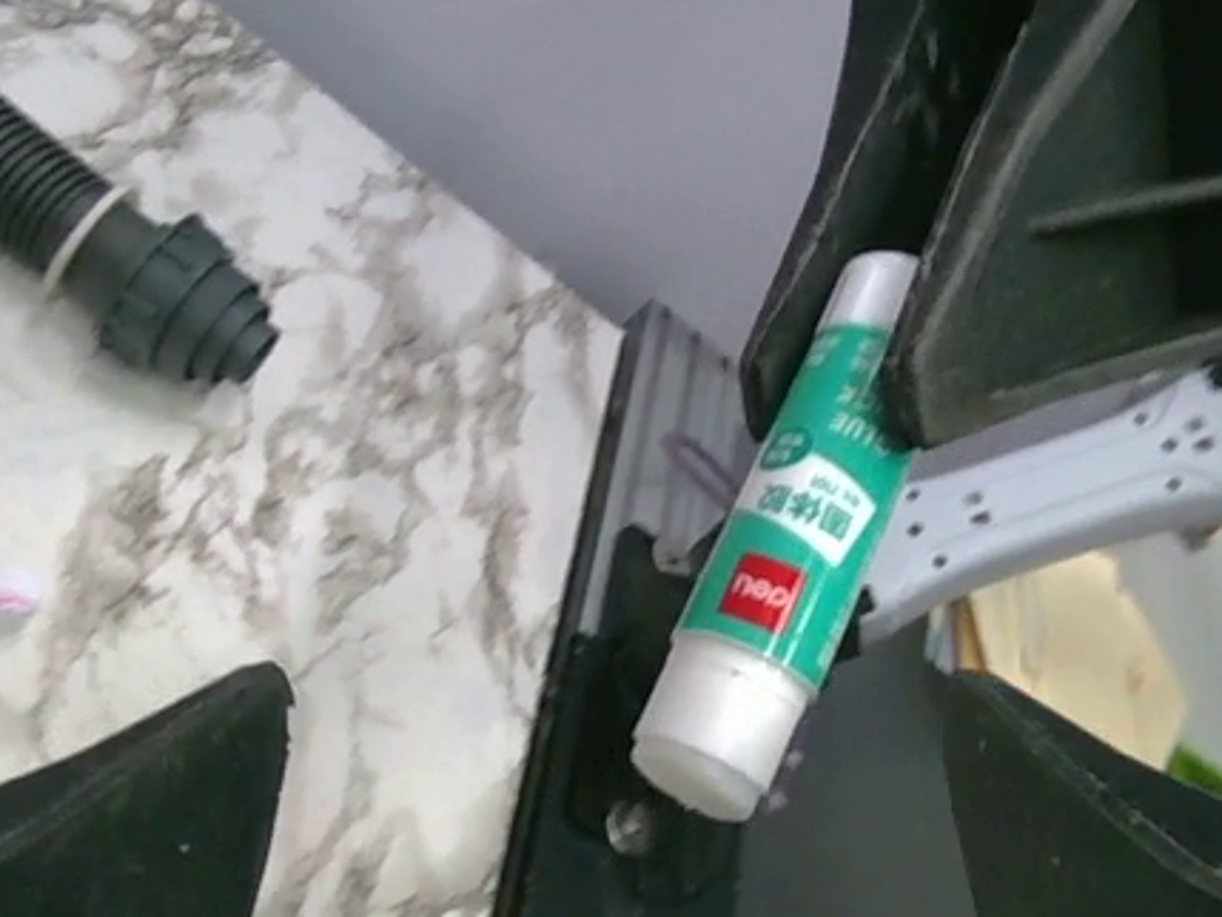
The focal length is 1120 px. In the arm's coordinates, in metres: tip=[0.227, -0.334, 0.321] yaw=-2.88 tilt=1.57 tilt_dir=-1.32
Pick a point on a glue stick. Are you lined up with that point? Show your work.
Glue stick: pixel (759, 636)
Where the gripper would land if lowered vertically: (614, 693)
Offset right in the picture ≈ 0.001 m
Offset up in the picture ≈ -0.003 m
Picture right, in the arm's axes = (cos(yaw), sin(yaw)) = (cos(-2.88), sin(-2.88)) = (-0.966, -0.259)
Picture up, in the arm's axes = (-sin(yaw), cos(yaw)) = (0.259, -0.966)
Move = offset right × picture right + offset up × picture up = 0.001 × (-0.966, -0.259) + (-0.003) × (0.259, -0.966) = (-0.002, 0.003) m
Target = tip + move = (0.227, -0.334) + (-0.002, 0.003) = (0.225, -0.331) m
Distance to move = √((-0.002)² + 0.003²) = 0.004 m
Lined up (within 0.02 m)? 0.004 < 0.02, so yes
